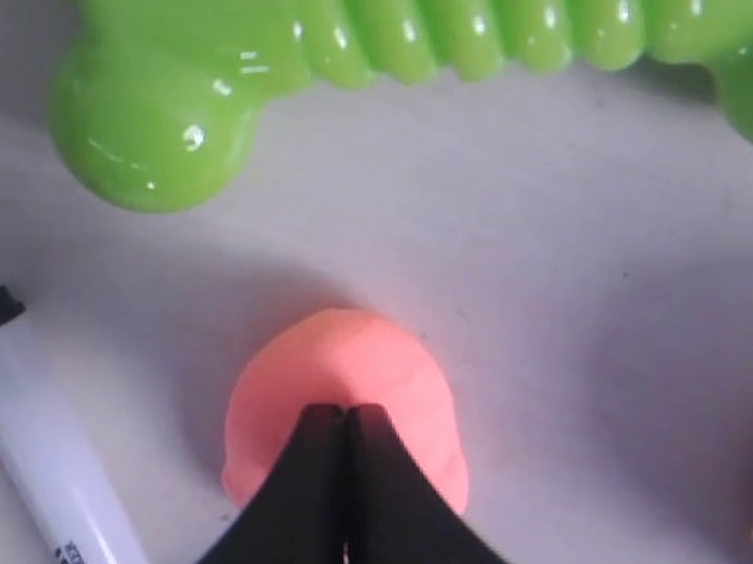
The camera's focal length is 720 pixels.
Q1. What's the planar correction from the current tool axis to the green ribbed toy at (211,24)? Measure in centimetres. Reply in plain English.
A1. Aligning the claw with the green ribbed toy at (211,24) in the gripper's own frame takes 1.9 centimetres left and 6.8 centimetres up.

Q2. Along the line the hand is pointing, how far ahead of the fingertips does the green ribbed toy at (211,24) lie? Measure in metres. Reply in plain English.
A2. The axial distance from the jaws to the green ribbed toy at (211,24) is 0.007 metres.

